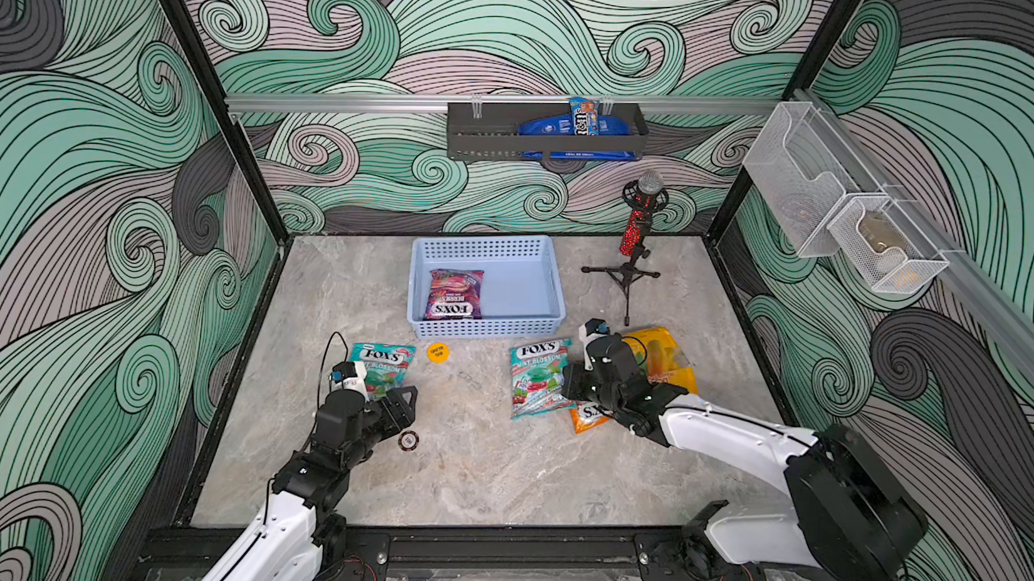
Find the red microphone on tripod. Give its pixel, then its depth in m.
(643, 197), 0.977 m
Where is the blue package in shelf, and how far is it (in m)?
(555, 124), 0.949 m
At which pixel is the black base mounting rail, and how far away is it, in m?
(432, 559), 0.760 m
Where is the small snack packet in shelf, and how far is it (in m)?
(585, 111), 0.924 m
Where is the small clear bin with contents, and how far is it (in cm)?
(873, 233), 68.9 cm
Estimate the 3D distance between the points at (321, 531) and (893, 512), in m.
0.666
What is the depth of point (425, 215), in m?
1.221
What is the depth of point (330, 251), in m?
1.201
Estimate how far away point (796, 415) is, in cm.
96.1
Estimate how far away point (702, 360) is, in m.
0.996
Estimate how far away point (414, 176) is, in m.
1.146
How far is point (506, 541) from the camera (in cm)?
78.2
